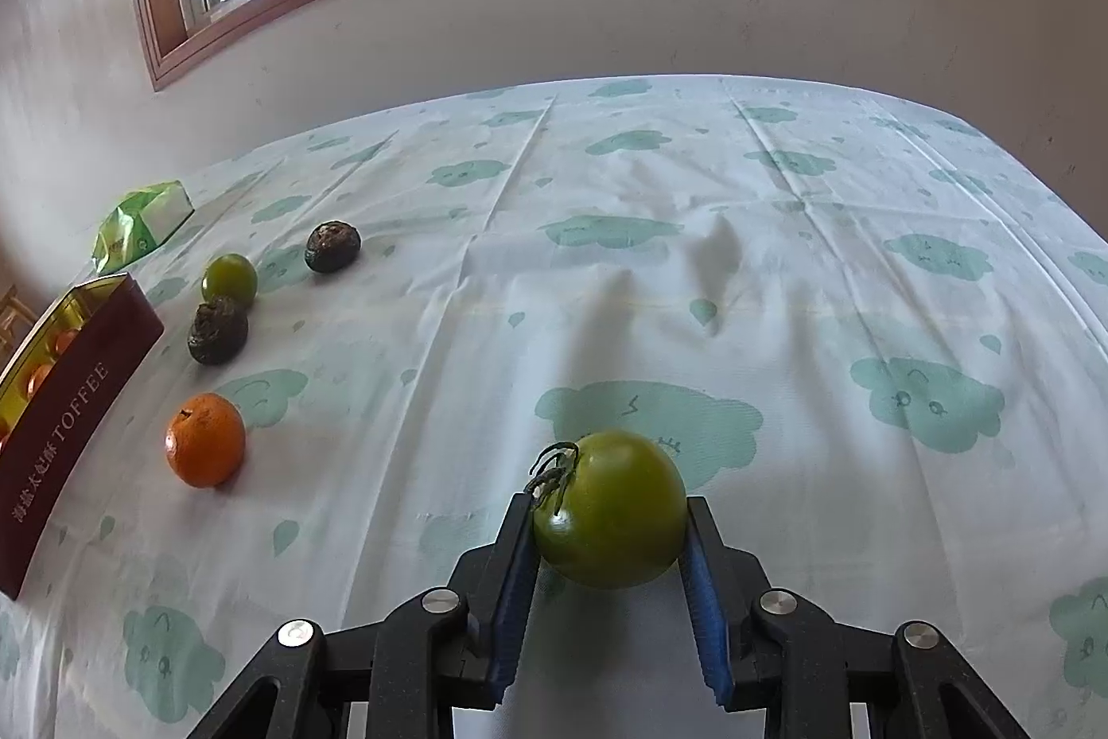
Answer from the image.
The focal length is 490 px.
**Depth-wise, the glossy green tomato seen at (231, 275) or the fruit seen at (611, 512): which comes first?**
fruit

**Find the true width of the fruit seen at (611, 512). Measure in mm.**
35

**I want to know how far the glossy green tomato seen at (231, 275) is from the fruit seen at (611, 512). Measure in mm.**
261

